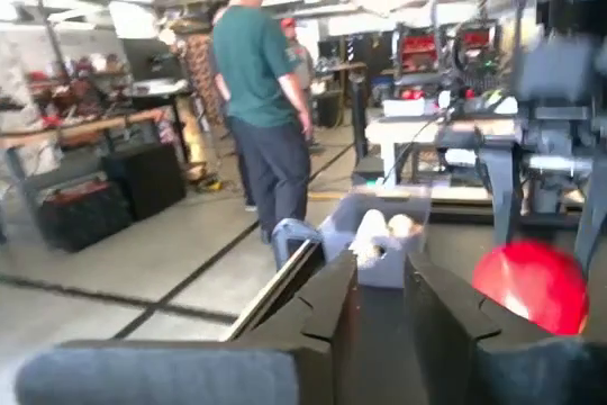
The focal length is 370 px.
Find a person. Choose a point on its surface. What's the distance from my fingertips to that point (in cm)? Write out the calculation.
Where the fingertips would meet: at (384, 269), depth ≈ 11.0 cm
Person: at (259, 101), depth ≈ 160.7 cm
Ahead = object depth − fingertip depth = 160.7 − 11.0 = 149.7 cm
Right of the fingertips ≈ -41.6 cm
Down from the fingertips ≈ -47.7 cm
Distance = √(ahead² + right² + down²) = √(149.7² + (-41.6)² + (-47.7)²) = 162.5 cm
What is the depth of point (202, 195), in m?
3.681
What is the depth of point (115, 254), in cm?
257.8
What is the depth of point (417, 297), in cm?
8.8
